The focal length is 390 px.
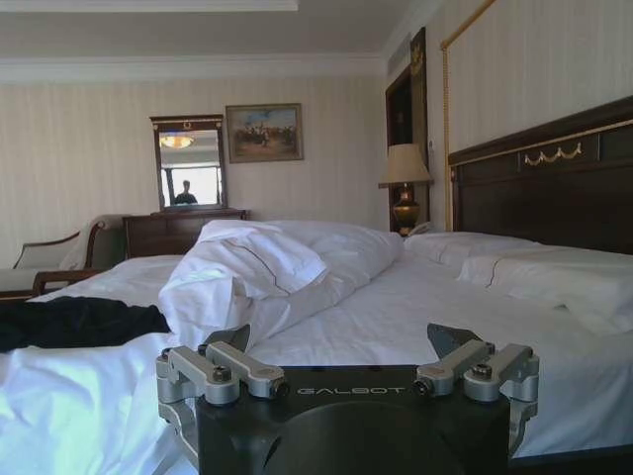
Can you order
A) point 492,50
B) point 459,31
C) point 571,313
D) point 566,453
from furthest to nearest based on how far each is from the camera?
point 459,31
point 492,50
point 571,313
point 566,453

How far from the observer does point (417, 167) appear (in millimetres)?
2977

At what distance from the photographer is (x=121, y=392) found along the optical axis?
656mm

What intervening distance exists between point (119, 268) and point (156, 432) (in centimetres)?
153.7

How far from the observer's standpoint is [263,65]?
4.161 meters

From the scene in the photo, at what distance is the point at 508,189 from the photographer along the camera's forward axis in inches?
80.19

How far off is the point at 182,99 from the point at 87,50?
3.086 feet

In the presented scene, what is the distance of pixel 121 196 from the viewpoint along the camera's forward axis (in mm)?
4137

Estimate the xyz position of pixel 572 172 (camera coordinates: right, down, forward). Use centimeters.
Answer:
(104.0, -28.9, 158.8)

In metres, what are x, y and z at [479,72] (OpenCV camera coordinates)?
(0.966, -1.024, 2.330)

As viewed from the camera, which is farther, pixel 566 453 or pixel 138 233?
pixel 138 233

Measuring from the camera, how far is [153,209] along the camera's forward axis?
418.2 cm

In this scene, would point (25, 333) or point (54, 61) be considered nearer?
point (25, 333)

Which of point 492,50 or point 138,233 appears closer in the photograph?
point 492,50

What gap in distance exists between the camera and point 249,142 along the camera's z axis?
13.806ft

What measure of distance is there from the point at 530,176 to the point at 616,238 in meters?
0.540

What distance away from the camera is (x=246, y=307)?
0.825m

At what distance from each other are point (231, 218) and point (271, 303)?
9.802 feet

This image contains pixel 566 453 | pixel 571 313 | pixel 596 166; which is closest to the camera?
pixel 566 453

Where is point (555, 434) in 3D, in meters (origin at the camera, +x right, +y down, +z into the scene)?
(0.475, 0.384, 0.777)

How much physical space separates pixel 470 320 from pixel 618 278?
1.159 feet

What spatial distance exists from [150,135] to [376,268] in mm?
3478

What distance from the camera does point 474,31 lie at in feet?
7.777
